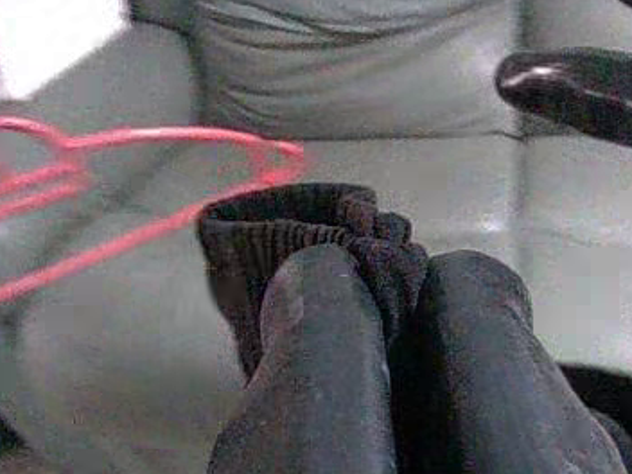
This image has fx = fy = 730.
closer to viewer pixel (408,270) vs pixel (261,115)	pixel (408,270)
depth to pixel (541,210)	80 cm
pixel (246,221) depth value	13 cm
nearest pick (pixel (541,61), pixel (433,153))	pixel (541,61)
